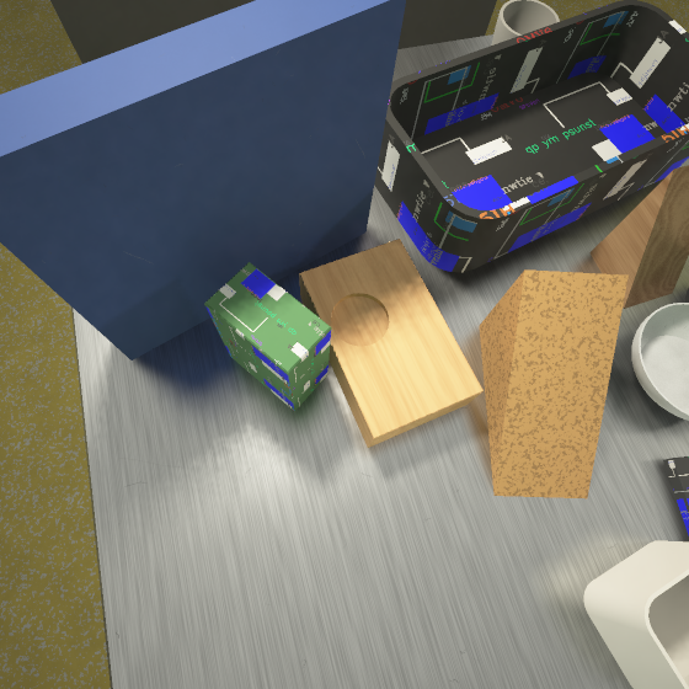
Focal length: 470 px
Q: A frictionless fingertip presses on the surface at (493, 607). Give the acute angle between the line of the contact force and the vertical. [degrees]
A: 0 degrees.
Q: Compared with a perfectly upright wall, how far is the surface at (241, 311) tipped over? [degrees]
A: 90 degrees.
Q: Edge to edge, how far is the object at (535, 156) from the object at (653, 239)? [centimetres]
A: 3.0 cm.
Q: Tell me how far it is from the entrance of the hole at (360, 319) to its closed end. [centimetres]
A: 0.5 cm.
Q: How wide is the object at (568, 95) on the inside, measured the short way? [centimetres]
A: 12.1 cm.
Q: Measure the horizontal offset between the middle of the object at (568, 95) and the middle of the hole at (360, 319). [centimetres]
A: 22.8 cm.
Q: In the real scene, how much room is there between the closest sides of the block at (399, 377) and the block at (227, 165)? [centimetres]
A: 2.1 cm.
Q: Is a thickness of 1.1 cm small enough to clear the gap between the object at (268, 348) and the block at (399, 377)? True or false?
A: False.
